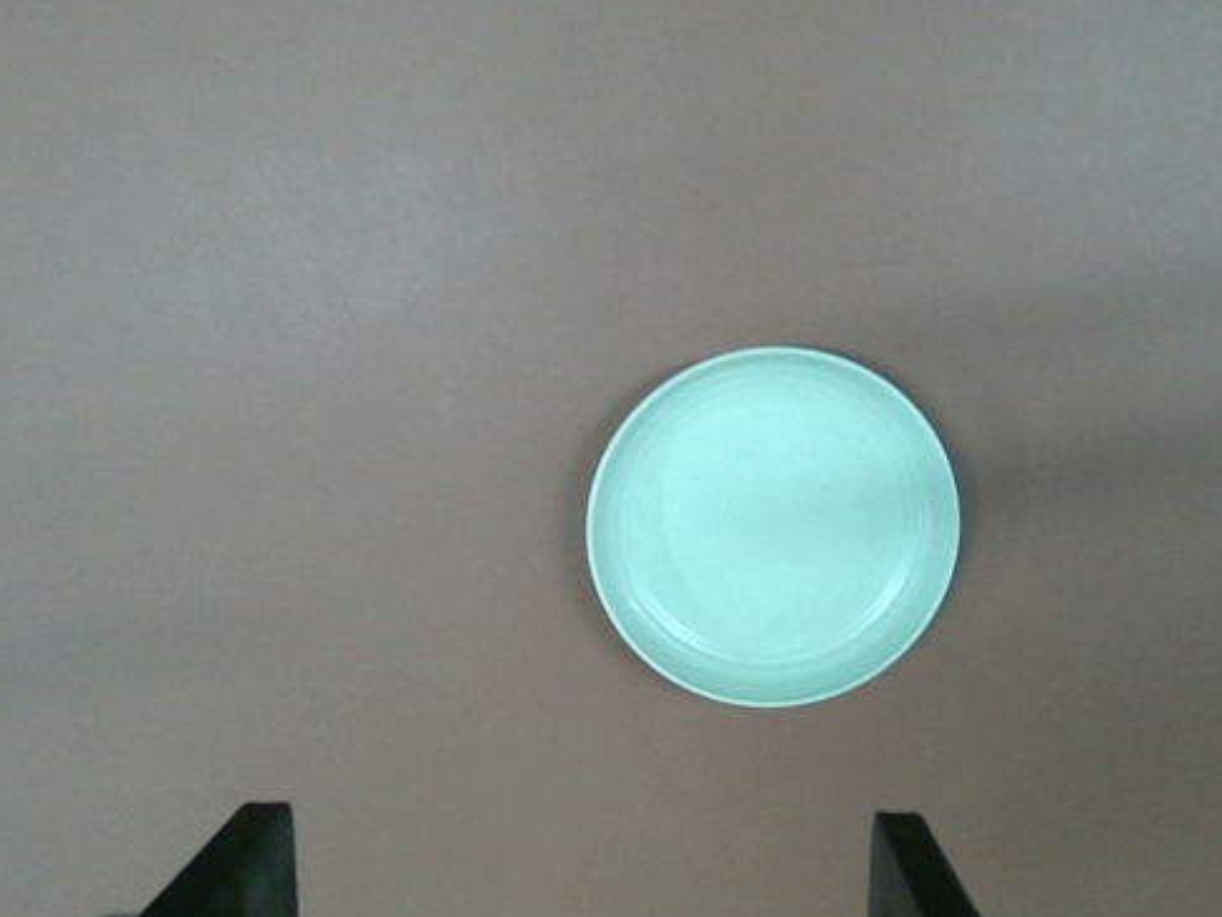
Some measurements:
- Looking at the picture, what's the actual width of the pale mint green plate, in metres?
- 0.20 m
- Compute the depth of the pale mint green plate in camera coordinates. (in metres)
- 0.54 m
